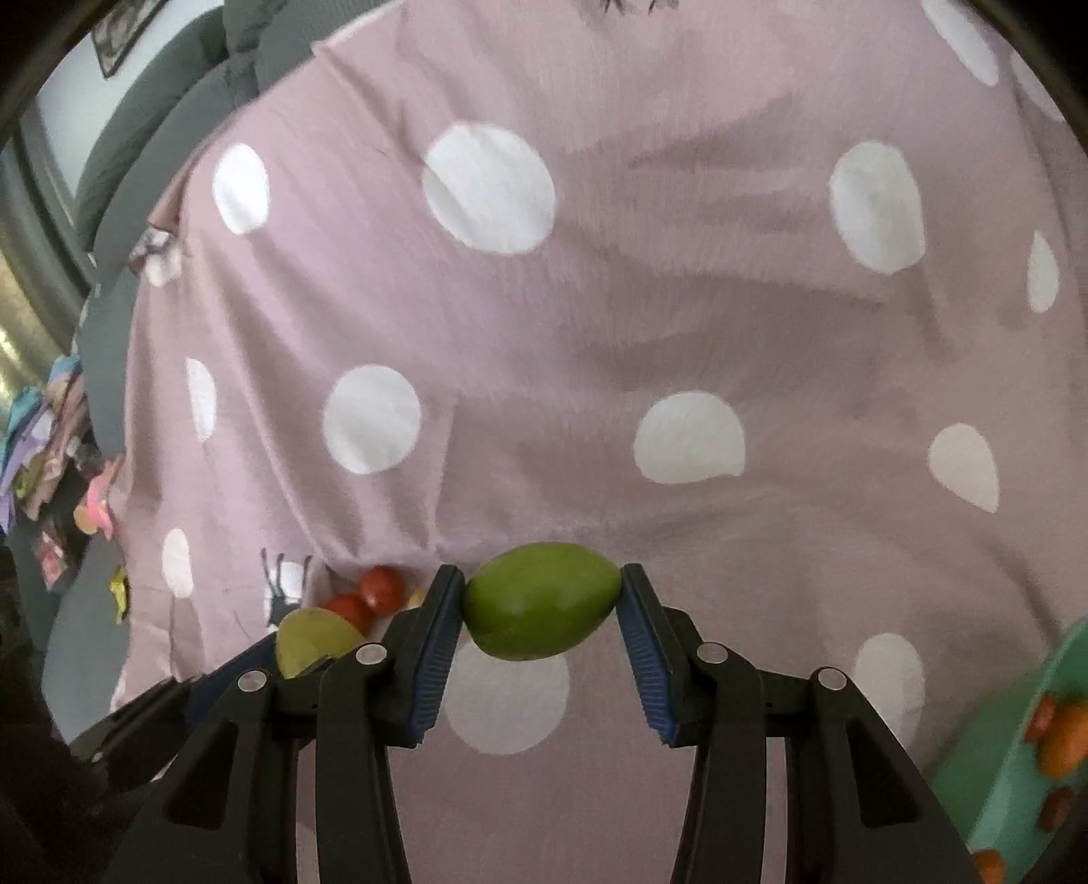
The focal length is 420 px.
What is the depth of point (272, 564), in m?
0.257
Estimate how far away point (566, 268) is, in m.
0.189
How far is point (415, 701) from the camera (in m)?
0.067
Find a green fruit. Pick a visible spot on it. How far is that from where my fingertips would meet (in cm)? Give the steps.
Where the fingertips would meet: pixel (545, 582), depth ≈ 12.9 cm
Green fruit: pixel (534, 600), depth ≈ 10.3 cm
Forward = object depth - fingertip depth = 10.3 - 12.9 = -2.6 cm
Right of the fingertips ≈ -0.3 cm
Down from the fingertips ≈ -0.3 cm
Total distance = √(forward² + right² + down²) = √((-2.6)² + (-0.3)² + (-0.3)²) = 2.6 cm
